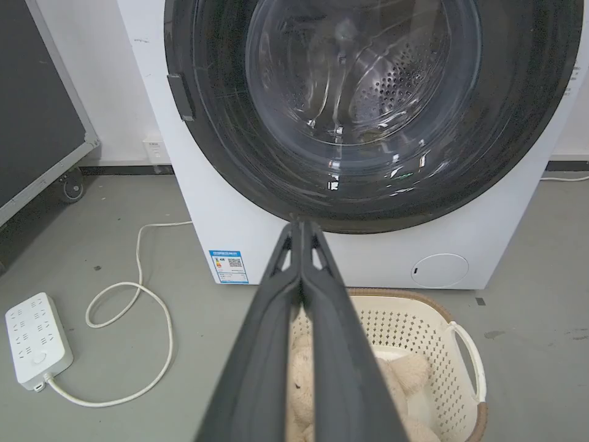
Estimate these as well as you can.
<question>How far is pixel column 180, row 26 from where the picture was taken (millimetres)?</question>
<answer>357</answer>
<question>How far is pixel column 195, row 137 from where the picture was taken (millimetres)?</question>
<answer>447</answer>
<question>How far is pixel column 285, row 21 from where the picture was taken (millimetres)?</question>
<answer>382</answer>
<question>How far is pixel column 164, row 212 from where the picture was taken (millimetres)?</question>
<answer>1021</answer>
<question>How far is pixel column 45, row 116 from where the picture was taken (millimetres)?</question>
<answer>936</answer>
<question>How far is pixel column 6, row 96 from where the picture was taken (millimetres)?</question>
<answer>816</answer>
